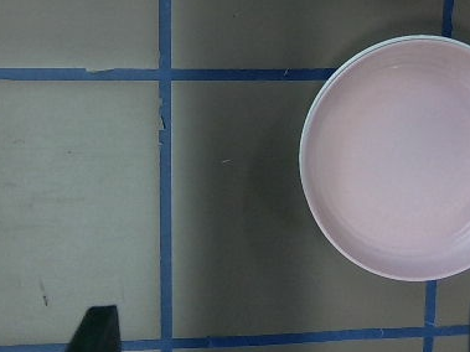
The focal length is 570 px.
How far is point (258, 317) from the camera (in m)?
0.52
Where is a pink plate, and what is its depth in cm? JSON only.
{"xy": [414, 191], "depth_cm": 51.1}
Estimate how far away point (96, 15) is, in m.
0.47
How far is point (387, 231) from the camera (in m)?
0.51
